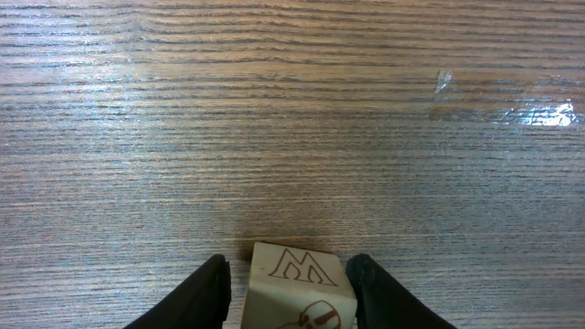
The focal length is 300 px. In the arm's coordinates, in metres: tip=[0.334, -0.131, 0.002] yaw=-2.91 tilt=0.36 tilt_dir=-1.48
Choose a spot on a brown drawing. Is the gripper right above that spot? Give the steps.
Brown drawing: pixel (309, 270)
Where the gripper would land: (290, 270)
Error right in the image ≈ 0.006 m
Error up in the image ≈ 0.001 m
Image right, in the arm's axes = (cos(yaw), sin(yaw)) = (cos(-2.91), sin(-2.91)) = (-0.973, -0.230)
Image up, in the arm's axes = (-sin(yaw), cos(yaw)) = (0.230, -0.973)
Move = error right · image right + error up · image up = 0.006 · (-0.973, -0.230) + 0.001 · (0.230, -0.973) = (-0.006, -0.002) m
Target = tip + move = (0.334, -0.131) + (-0.006, -0.002) = (0.328, -0.133) m
Distance to move = √((-0.006)² + (-0.002)²) = 0.006 m
Lined up (within 0.02 m)? 0.006 < 0.02, so yes
